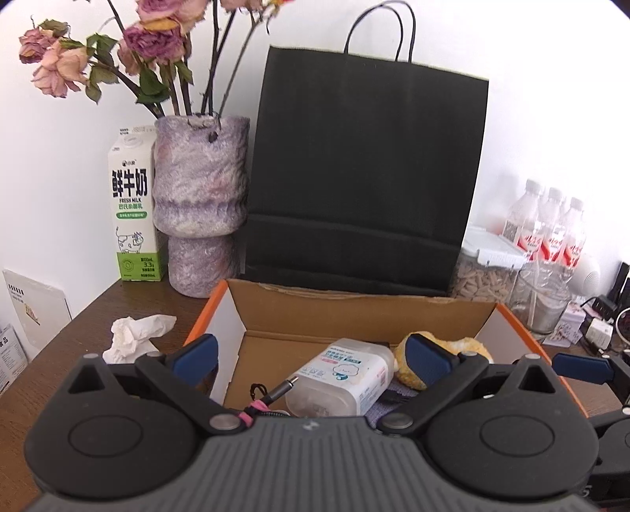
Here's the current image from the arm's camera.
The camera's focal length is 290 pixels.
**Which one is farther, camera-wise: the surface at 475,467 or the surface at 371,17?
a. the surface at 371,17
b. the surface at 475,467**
a

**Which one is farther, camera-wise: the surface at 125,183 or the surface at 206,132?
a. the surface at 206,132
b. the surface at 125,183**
b

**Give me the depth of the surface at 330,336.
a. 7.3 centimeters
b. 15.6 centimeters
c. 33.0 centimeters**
c

